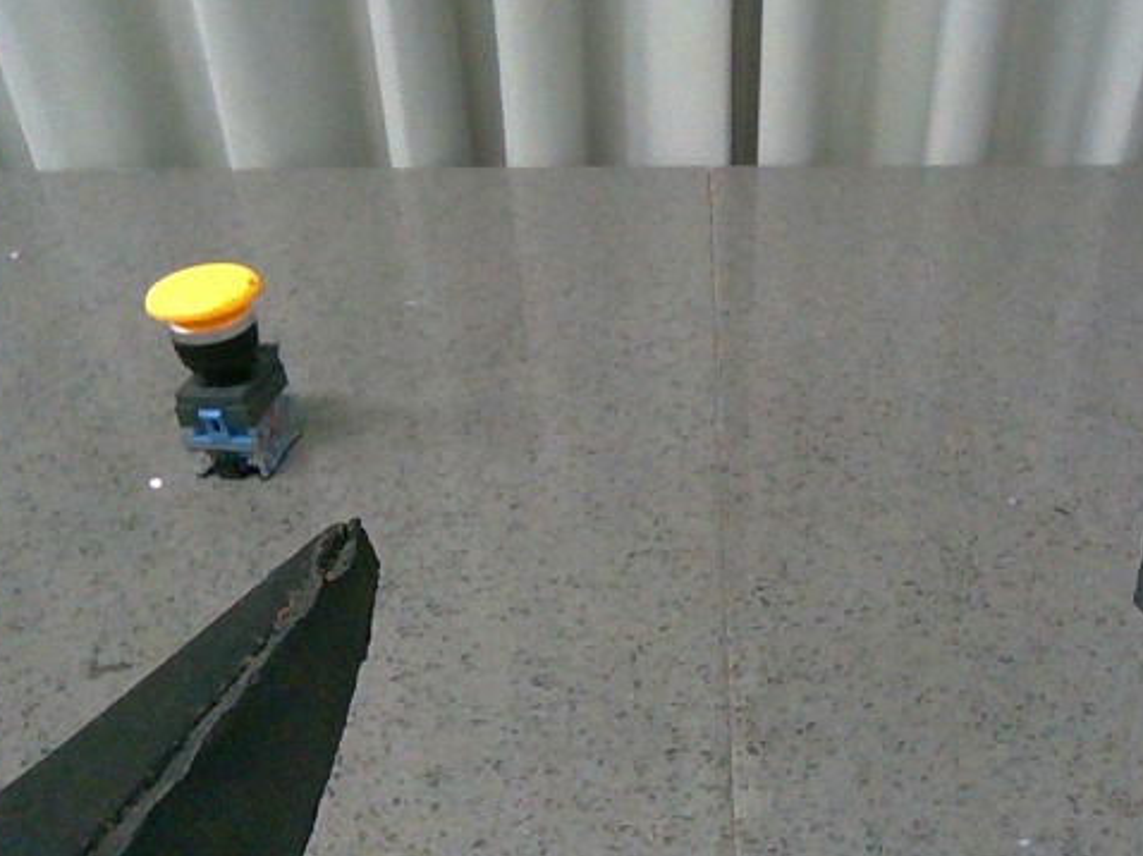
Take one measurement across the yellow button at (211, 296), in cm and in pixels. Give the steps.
Real size ~ 3.7 cm
Opposite edges: (147, 296), (254, 296)
Apparent size = 254 - 147 = 107 px
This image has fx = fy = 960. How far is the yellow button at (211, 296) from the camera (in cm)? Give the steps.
Depth = focal length * real size / apparent size = 960 * 3.7 / 107 = 33.2 cm
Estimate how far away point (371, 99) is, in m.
0.696
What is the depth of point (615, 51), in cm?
66.5
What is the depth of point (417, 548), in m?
0.332
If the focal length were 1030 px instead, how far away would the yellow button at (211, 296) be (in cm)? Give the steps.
Depth = focal length * real size / apparent size = 1030 * 3.7 / 107 = 35.6 cm
